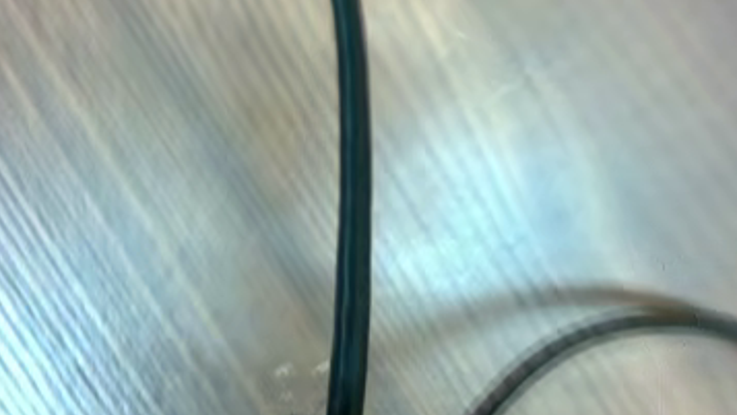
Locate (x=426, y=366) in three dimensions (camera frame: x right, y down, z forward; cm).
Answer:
(1.4, 4.0, 16.9)

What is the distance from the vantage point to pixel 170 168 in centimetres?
16.1

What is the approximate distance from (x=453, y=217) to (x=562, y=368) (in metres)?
0.05

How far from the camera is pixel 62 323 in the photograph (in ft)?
0.53

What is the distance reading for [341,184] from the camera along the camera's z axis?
0.541ft

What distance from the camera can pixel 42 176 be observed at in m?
0.16

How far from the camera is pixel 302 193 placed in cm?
16.4

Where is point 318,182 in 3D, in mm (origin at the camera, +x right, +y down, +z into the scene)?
(-12, -6, 164)

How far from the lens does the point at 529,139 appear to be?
0.17m

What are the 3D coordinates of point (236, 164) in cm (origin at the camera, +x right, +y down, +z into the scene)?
(-3.2, -1.1, 16.3)

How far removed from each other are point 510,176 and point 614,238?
0.03 metres

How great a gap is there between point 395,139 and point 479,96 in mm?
24

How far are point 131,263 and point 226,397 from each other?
4.1 cm

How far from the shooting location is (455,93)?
6.53 inches

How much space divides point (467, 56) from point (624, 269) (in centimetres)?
6.7

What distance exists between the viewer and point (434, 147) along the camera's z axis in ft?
0.55

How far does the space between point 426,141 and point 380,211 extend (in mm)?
21

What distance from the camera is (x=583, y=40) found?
168 millimetres
